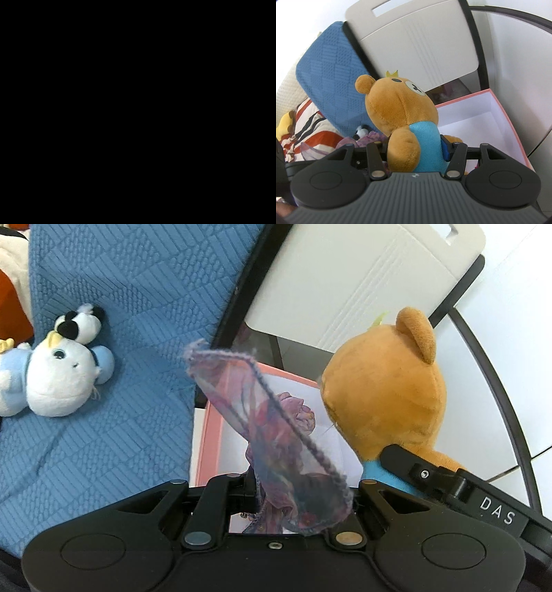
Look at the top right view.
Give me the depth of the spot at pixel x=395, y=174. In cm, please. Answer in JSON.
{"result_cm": 5.8}

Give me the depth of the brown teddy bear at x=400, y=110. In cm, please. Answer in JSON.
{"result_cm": 11.5}

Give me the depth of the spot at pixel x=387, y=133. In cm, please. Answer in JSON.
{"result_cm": 12.0}

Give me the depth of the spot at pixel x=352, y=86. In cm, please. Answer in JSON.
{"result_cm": 31.7}

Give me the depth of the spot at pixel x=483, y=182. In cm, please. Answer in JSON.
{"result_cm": 4.4}

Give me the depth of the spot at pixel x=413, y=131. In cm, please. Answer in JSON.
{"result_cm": 10.9}

